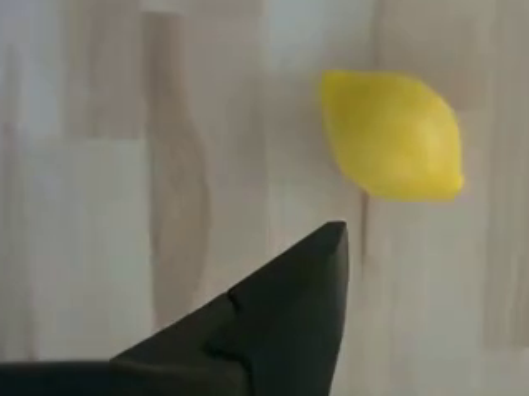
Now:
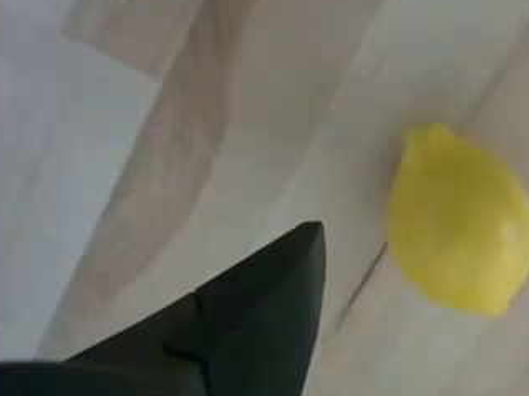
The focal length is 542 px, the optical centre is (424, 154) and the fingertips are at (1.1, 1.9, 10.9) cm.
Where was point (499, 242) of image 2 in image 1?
[421, 137]
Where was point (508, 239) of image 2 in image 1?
[426, 131]
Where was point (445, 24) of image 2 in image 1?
[315, 0]
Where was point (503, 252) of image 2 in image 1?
[427, 142]
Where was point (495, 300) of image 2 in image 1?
[448, 178]
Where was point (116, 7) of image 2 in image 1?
[93, 103]
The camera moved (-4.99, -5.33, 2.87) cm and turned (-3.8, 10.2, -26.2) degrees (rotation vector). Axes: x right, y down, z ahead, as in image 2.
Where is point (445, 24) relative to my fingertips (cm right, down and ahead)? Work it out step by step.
Same point in image 1: (315, 0)
Lens distortion: small
Corrected for the turn = (315, 0) rotated by (3.8, -10.2, 26.2) degrees = (304, -103)
Disparity in x = 304 − 445 = -141 px
Pixels from centre = 304 − 424 = -120 px
Depth = (focal length × move right − pixels from centre × move ahead) ÷ disparity = (542 × (-4.99) − (-120) × 2.87) ÷ (-141) = (-2704.58 − (-344.4)) ÷ (-141) = -2360.18 ÷ (-141) = 16.7 cm
Right of the camera = (x − centre x) × depth ÷ focal length = (445 − 424) × 16.7 ÷ 542 = 0.6 cm
Down from the camera = (y − centre y) × depth ÷ focal length = (24 − 154) × 16.7 ÷ 542 = -4.0 cm
From the fingertips = (right, down, depth) − fingertips = (0.6, -4.0, 16.7) − (1.1, 1.9, 10.9) = (-0.5, -5.9, 5.8) cm
Is that point where the fingertips would close? no
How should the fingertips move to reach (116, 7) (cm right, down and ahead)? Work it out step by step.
Same point in image 1: (93, 103)
Lens distortion: small
Corrected for the turn = (93, 103) rotated by (3.8, -10.2, 26.2) degrees = (16, -129)
Disparity in y = -129 − 7 = -136 px
Pixels from centre = -129 − 154 = -283 px
Depth = (focal length × move down − pixels from centre × move ahead) ÷ disparity = (542 × (-5.33) − (-283) × 2.87) ÷ (-136) = (-2888.86 − (-812.21)) ÷ (-136) = -2076.65 ÷ (-136) = 15.3 cm
Right of the camera = (x − centre x) × depth ÷ focal length = (116 − 424) × 15.3 ÷ 542 = -8.7 cm
Down from the camera = (y − centre y) × depth ÷ focal length = (7 − 154) × 15.3 ÷ 542 = -4.1 cm
From the fingertips = (right, down, depth) − fingertips = (-8.7, -4.1, 15.3) − (1.1, 1.9, 10.9) = (-9.8, -6.0, 4.4) cm
Is that point where the fingertips would close? no
